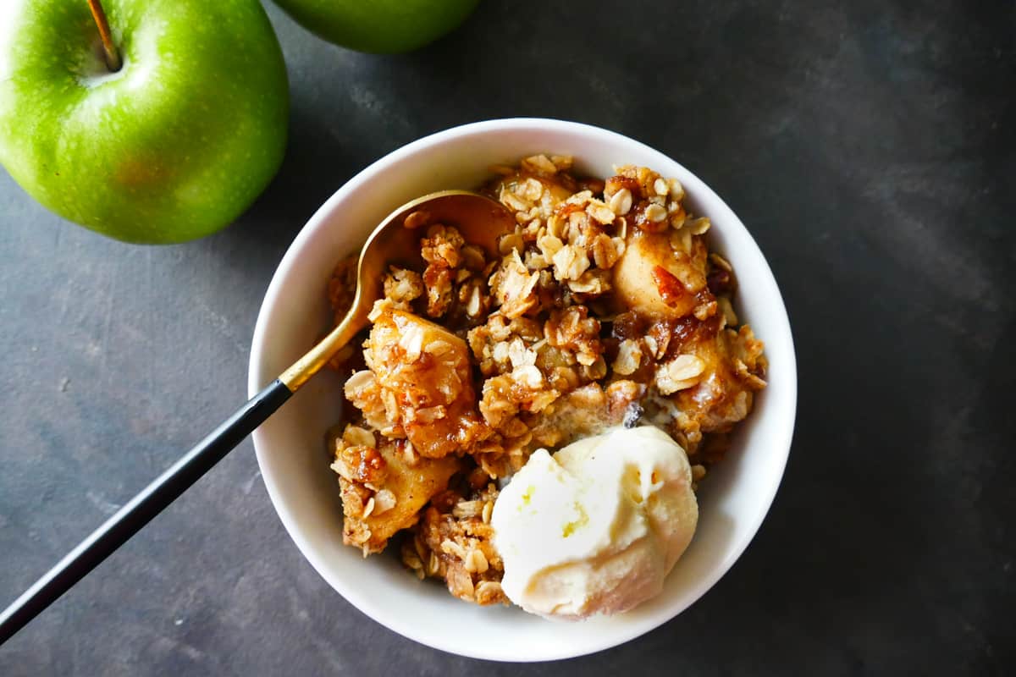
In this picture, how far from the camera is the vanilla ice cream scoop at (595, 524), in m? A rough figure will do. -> It's 0.32 metres away.
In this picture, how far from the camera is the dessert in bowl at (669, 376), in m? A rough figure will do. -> It's 0.34 metres away.
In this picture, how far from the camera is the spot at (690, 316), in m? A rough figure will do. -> It's 0.34 metres away.
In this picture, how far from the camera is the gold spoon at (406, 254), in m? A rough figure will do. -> It's 0.36 metres away.
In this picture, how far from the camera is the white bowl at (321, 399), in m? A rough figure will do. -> It's 0.37 metres away.
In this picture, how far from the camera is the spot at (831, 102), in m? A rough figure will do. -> It's 0.40 metres away.
